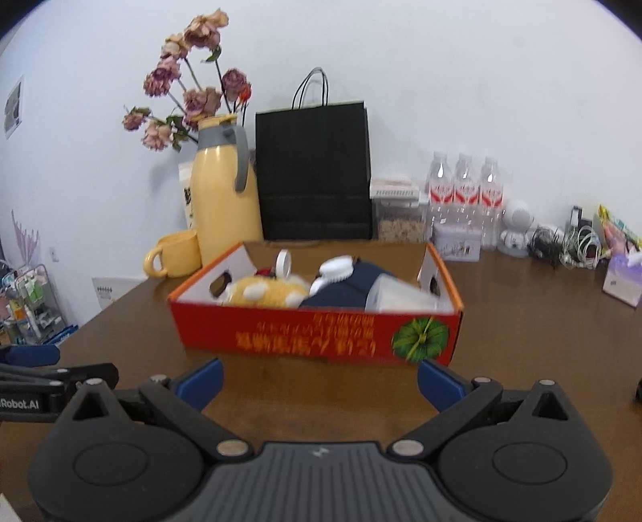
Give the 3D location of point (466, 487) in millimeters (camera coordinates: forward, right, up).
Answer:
(41, 27, -36)

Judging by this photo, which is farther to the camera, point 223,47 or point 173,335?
point 223,47

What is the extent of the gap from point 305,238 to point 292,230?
35mm

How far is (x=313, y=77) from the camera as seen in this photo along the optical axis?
23.31 inches

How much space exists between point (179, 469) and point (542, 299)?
1.771ft

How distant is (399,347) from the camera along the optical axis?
28.8 centimetres

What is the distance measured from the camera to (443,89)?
0.538m

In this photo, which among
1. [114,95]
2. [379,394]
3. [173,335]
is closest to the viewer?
[379,394]

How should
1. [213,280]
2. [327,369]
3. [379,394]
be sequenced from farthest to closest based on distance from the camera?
1. [213,280]
2. [327,369]
3. [379,394]

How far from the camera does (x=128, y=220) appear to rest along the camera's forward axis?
2.937 ft

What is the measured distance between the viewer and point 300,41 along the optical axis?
550 mm

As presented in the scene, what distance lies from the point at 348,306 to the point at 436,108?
554 millimetres

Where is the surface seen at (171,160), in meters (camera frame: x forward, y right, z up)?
(0.765, -0.458, 0.392)

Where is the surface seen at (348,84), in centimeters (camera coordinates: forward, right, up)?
(58.6, 6.3, 48.6)

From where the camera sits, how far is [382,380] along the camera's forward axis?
28.6cm

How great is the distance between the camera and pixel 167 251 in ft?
1.798

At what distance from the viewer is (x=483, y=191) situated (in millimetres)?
578

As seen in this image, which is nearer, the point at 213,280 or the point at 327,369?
the point at 327,369

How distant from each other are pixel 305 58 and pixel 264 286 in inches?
24.02

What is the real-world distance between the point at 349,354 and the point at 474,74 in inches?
27.16

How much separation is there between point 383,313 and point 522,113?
663mm

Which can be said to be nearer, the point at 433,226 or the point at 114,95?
the point at 433,226

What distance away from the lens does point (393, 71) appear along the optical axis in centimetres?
54.8
